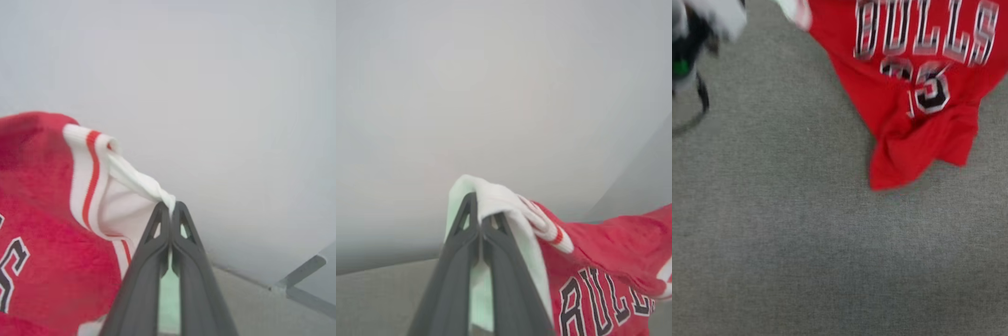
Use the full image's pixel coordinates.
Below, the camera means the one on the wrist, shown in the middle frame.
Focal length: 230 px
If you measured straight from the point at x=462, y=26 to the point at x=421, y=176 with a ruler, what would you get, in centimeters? 22 cm
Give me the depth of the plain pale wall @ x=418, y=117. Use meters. 0.30 m
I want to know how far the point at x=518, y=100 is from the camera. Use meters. 0.35 m
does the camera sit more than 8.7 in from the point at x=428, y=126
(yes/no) yes
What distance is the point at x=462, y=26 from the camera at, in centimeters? 25 cm
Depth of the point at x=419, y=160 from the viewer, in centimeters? 34 cm
